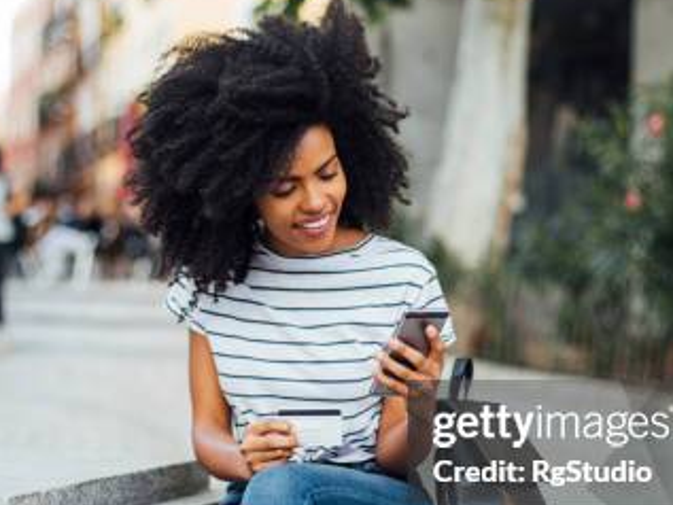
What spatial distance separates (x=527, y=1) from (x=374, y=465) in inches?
380

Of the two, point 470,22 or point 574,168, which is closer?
point 470,22

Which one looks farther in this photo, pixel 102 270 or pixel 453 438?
pixel 102 270

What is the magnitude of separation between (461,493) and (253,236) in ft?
2.55

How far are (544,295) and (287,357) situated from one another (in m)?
7.86

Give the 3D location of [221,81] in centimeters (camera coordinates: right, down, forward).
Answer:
(-26, -39, 310)

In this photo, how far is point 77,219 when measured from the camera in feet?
104

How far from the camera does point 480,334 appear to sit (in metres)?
11.1

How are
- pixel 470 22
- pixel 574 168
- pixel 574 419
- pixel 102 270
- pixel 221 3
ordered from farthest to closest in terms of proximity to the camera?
pixel 221 3
pixel 102 270
pixel 574 168
pixel 470 22
pixel 574 419

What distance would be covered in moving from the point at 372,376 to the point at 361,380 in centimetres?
3

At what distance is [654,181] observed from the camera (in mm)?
10233

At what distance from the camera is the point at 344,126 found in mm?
3253

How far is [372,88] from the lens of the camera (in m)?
3.29

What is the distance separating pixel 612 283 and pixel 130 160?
718 cm

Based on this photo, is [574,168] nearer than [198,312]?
No

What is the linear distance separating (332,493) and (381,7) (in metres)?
9.10

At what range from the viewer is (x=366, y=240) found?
10.6ft

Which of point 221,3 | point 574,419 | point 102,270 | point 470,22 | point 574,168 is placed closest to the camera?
point 574,419

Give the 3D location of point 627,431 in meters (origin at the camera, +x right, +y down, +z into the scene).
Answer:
(0.60, 0.37, 2.82)

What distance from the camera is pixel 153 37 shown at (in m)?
51.4

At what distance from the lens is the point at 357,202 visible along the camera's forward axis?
332cm

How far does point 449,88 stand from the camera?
1562cm

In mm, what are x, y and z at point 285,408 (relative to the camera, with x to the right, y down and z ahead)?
(-115, 354, 3091)
